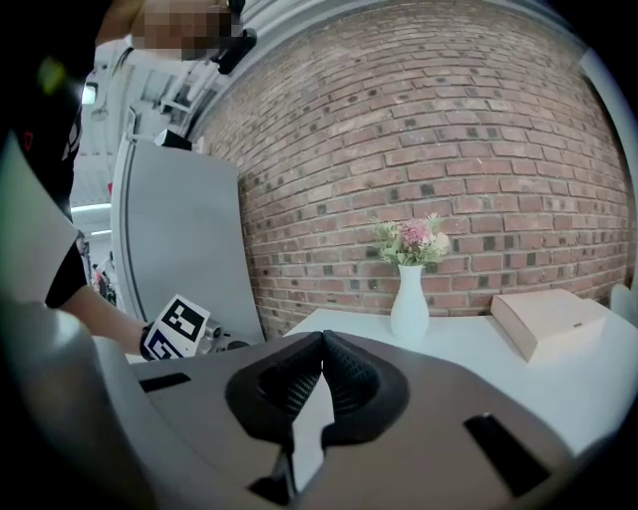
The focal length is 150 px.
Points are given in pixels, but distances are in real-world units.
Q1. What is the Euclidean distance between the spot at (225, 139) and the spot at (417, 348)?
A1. 155.0 cm

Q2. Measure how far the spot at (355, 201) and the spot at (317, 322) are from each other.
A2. 46.3 cm

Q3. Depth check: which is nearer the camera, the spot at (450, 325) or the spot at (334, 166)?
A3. The spot at (450, 325)

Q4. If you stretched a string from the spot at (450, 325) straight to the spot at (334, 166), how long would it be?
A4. 67.1 cm

